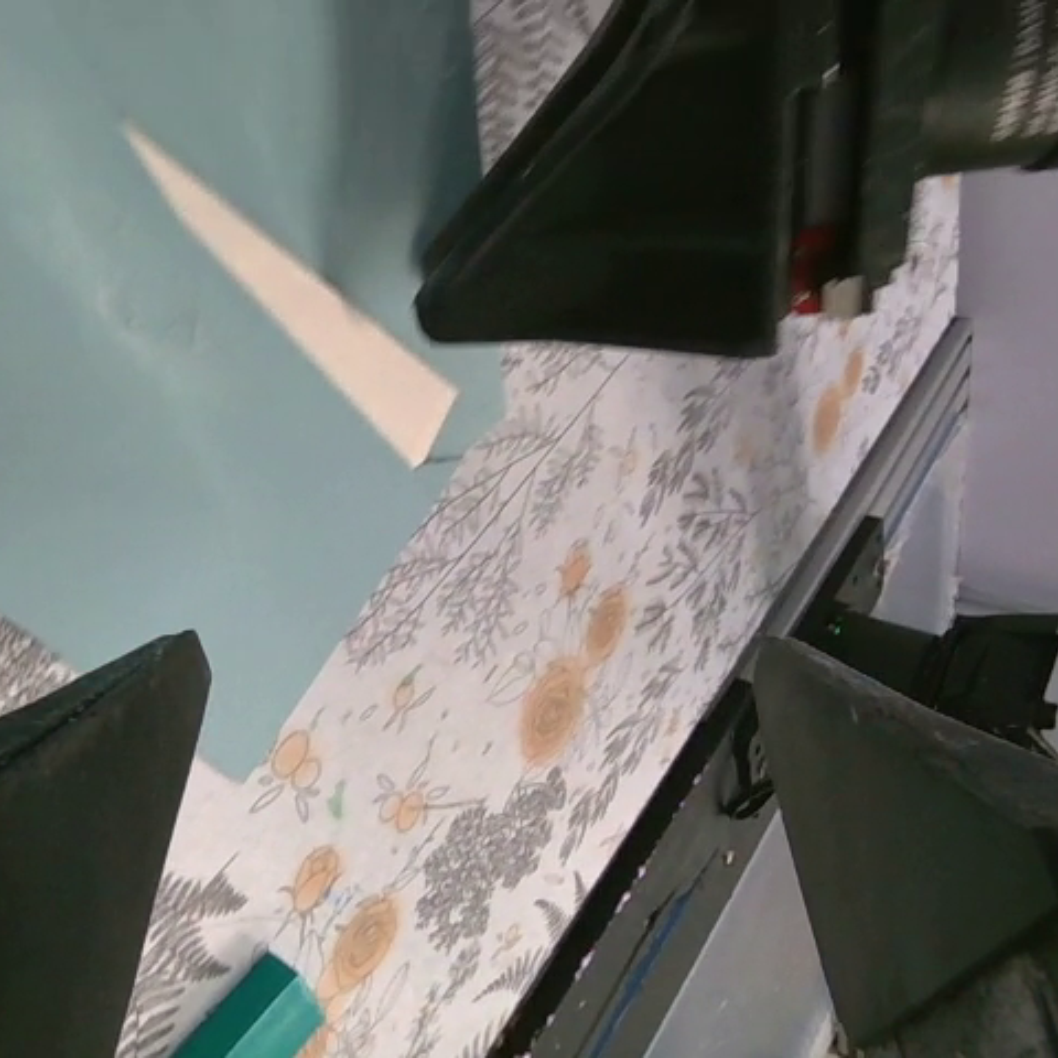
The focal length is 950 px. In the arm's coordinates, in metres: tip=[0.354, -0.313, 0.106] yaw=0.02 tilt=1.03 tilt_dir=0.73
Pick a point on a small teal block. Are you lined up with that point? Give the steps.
Small teal block: at (265, 1019)
Spot straight below the gripper: (143, 550)
Gap right in the picture ~ 0.017 m
Gap up in the picture ~ -0.133 m
Picture right, in the arm's axes = (cos(yaw), sin(yaw)) = (cos(0.02), sin(0.02)) = (1.000, 0.020)
Picture up, in the arm's axes = (-sin(yaw), cos(yaw)) = (-0.020, 1.000)
Move = gap right * picture right + gap up * picture up = 0.017 * (1.000, 0.020) + (-0.133) * (-0.020, 1.000) = (0.020, -0.133) m
New position = tip + move = (0.354, -0.313) + (0.020, -0.133) = (0.374, -0.446) m
Distance to move = sqrt(0.020**2 + (-0.133)**2) = 0.134 m
Lined up (within 0.02 m)? 0.134 >= 0.02, so no
